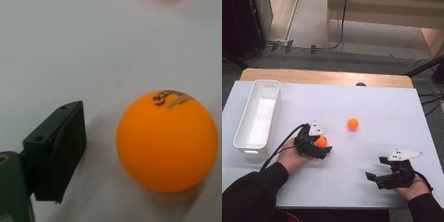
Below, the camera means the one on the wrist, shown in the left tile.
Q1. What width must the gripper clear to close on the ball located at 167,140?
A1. Approximately 3.8cm

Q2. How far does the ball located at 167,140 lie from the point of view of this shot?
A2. Approximately 6.6cm

